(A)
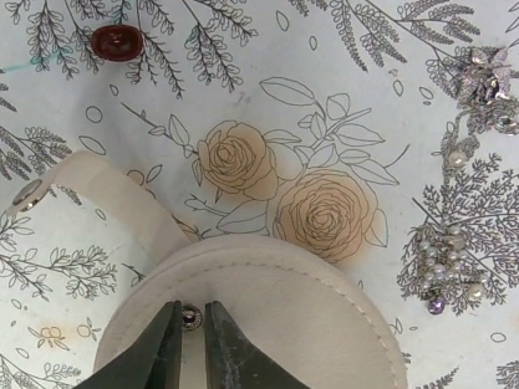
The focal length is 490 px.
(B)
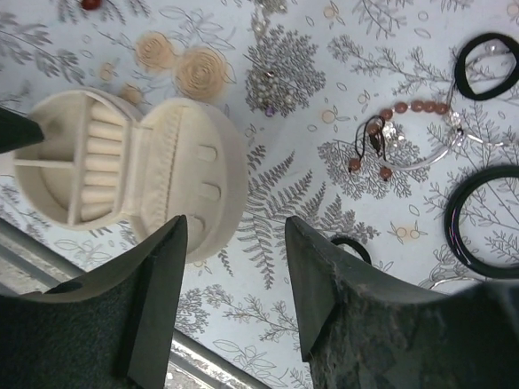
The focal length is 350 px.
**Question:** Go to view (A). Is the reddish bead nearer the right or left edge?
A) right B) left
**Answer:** B) left

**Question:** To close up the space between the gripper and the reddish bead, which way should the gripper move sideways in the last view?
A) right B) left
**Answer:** B) left

